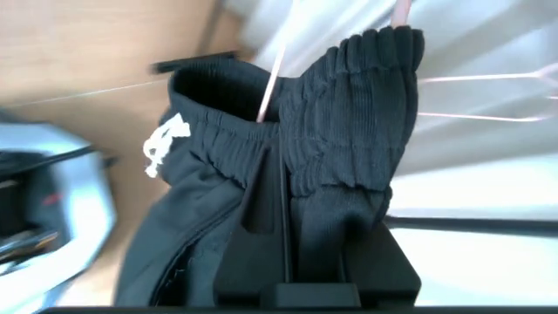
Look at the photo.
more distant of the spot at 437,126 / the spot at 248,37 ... spot at 248,37
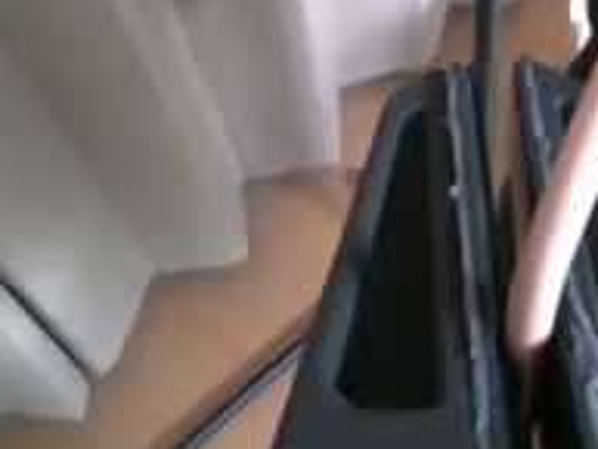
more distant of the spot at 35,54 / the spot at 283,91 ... spot at 283,91
